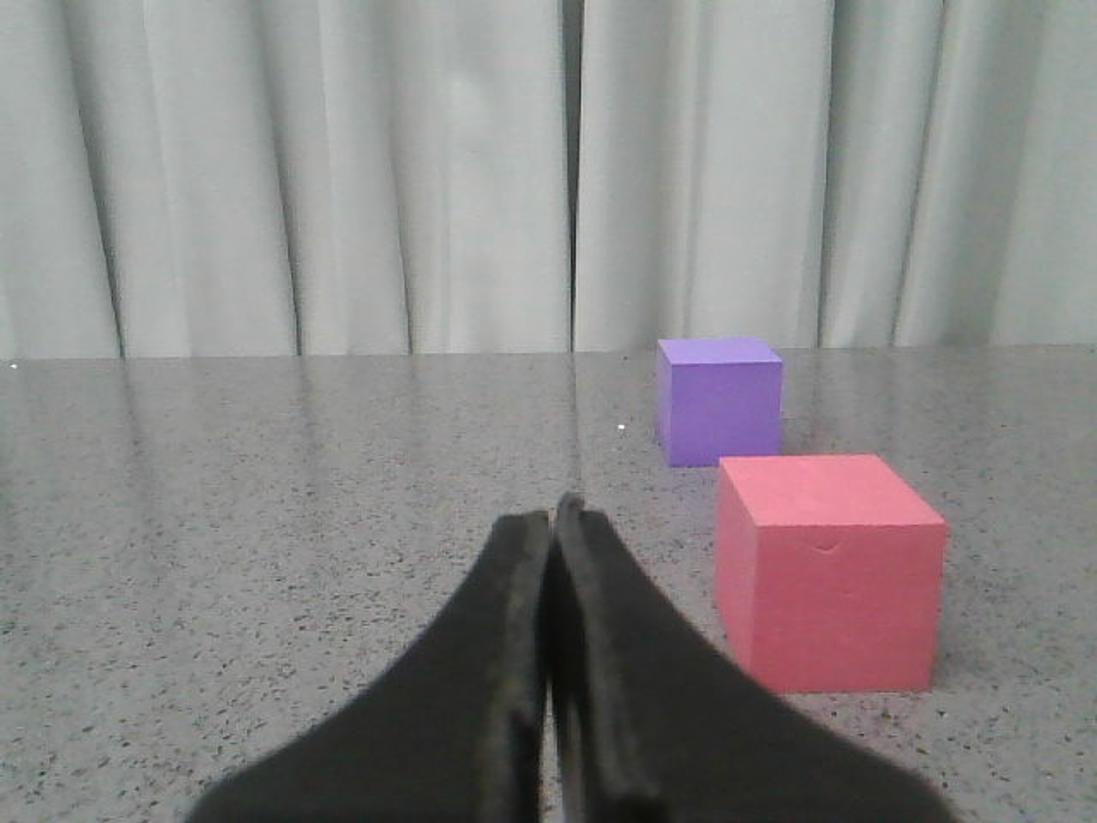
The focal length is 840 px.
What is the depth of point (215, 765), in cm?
25.2
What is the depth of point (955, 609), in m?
0.324
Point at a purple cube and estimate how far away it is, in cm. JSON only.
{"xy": [717, 381], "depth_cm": 45.7}
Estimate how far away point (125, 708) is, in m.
0.279
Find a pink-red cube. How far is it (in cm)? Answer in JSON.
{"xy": [828, 544], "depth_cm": 26.5}
